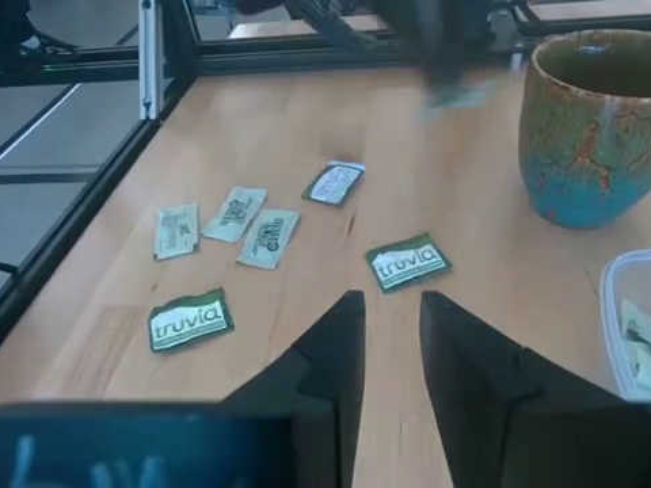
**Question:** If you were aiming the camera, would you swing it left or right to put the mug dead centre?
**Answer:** right

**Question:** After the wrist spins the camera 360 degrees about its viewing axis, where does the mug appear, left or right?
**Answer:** right

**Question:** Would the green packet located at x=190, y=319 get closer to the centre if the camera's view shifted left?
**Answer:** yes

